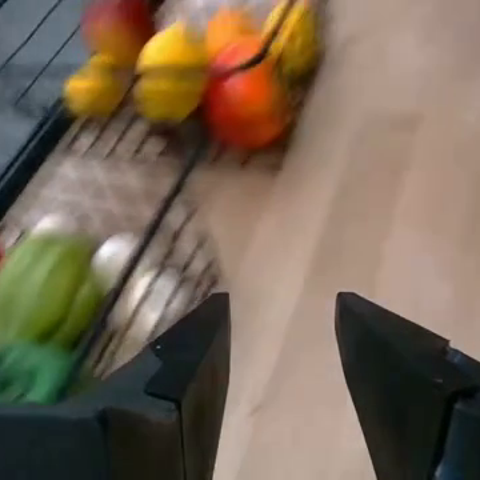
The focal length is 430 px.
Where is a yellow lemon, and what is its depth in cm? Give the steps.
Location: (174, 58)
Endpoints: (138, 68), (205, 77)
Size in the image = sqrt((205 - 138)^2 + (77 - 68)^2) = 68 px
True size: about 4.9 cm
Distance from the camera = focal length * true size / size in the image = 430 * 4.9 / 68 = 31.0 cm
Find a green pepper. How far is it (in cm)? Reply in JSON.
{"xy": [19, 372], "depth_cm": 23.1}
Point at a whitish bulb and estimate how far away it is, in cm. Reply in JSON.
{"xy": [51, 226], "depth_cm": 33.1}
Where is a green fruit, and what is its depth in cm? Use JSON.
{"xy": [48, 291], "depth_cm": 27.5}
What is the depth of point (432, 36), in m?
0.394
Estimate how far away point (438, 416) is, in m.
0.062
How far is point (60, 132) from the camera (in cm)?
45.8
